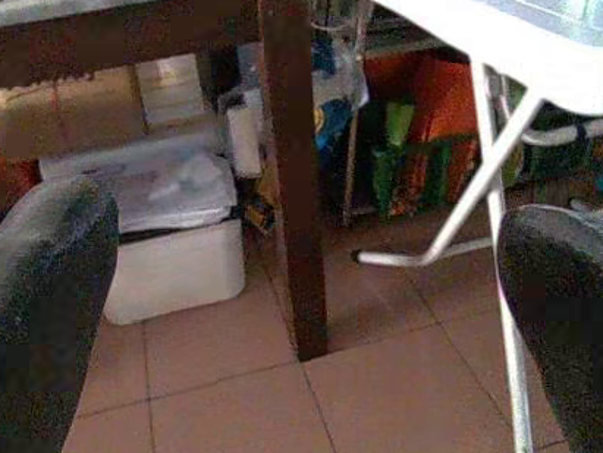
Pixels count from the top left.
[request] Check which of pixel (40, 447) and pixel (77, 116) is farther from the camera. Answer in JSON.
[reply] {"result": "pixel (77, 116)"}
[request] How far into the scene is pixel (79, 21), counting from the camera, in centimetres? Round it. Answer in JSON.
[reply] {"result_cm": 63}
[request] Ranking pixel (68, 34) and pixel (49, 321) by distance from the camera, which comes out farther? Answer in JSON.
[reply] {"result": "pixel (68, 34)"}
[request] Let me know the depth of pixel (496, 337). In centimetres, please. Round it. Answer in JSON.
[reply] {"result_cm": 111}
